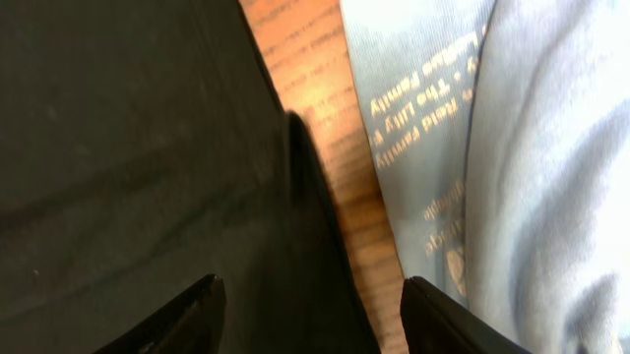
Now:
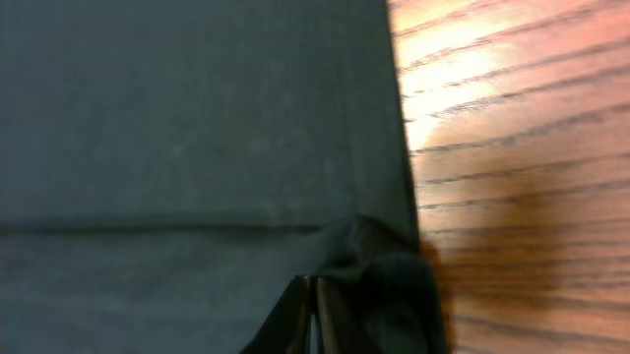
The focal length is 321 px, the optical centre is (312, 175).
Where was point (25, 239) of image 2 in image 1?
out of view
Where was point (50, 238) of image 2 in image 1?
out of view
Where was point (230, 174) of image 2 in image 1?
[42, 217]
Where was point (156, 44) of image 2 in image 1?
out of view
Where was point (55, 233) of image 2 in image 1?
out of view
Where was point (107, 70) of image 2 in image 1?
out of view
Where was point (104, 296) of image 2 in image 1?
out of view
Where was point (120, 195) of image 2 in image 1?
out of view
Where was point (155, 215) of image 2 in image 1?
out of view
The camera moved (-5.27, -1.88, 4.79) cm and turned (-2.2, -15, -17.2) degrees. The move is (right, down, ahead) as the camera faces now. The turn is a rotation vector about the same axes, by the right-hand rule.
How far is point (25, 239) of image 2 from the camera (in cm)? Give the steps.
Match in image 1: out of view, so can't triangulate
Depth: about 20.0 cm
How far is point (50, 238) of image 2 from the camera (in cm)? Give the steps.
Match in image 1: out of view, so can't triangulate
Depth: about 19.0 cm
